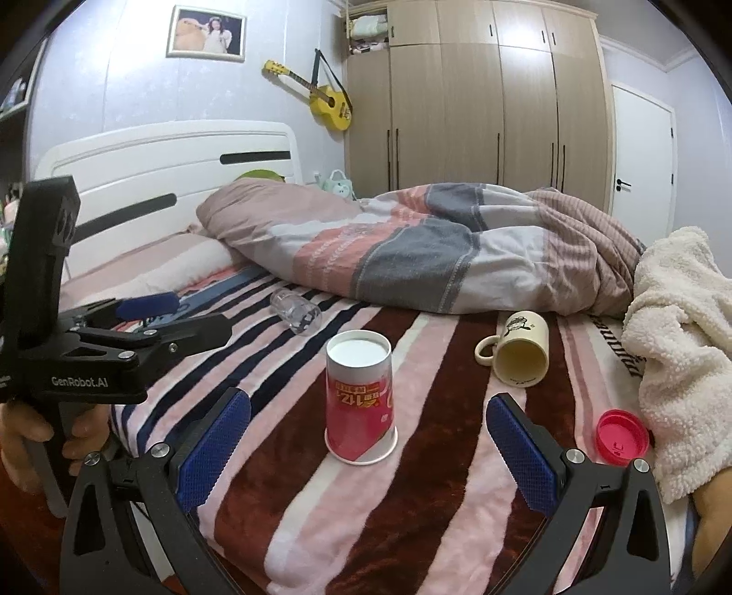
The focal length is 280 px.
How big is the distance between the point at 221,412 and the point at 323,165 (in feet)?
7.077

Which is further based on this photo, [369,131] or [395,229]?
[369,131]

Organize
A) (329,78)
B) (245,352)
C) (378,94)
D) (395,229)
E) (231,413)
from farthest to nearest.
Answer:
(378,94) > (329,78) > (395,229) > (245,352) > (231,413)

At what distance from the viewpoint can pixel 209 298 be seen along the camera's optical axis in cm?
62.6

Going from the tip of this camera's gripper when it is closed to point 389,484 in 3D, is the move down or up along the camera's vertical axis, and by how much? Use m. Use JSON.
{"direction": "down", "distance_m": 0.131}

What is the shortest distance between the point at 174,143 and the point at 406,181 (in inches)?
65.52

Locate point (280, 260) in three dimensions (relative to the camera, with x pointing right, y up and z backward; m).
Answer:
(-0.206, 0.125, -0.657)

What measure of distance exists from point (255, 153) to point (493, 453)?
1.535 m

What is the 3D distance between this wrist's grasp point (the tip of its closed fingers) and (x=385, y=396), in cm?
12.1

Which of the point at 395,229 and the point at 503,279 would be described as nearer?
the point at 503,279

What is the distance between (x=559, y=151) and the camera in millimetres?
1373

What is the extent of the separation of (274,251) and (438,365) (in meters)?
0.478

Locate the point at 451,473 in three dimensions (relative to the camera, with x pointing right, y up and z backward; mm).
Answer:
(86, -160, -238)

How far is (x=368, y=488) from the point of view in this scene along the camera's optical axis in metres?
0.236

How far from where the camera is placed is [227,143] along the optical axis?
1049mm

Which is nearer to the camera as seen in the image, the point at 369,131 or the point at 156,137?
the point at 156,137

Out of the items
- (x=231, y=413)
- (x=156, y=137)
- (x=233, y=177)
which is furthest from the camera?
(x=233, y=177)

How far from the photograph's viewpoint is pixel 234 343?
474mm

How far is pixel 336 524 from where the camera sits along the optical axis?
0.662 ft

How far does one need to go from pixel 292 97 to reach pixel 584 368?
202.1 centimetres

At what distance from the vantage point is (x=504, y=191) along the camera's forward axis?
627 millimetres

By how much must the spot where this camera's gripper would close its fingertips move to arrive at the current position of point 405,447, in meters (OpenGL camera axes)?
(0.042, -0.108, -0.146)

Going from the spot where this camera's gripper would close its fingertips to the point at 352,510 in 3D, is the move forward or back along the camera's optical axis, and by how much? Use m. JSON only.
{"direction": "forward", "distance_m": 0.085}

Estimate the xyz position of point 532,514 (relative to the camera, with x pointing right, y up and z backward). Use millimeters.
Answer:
(160, -193, -181)

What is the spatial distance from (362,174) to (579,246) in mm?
2024

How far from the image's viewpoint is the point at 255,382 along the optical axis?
377mm

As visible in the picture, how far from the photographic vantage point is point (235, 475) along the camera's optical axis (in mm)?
246
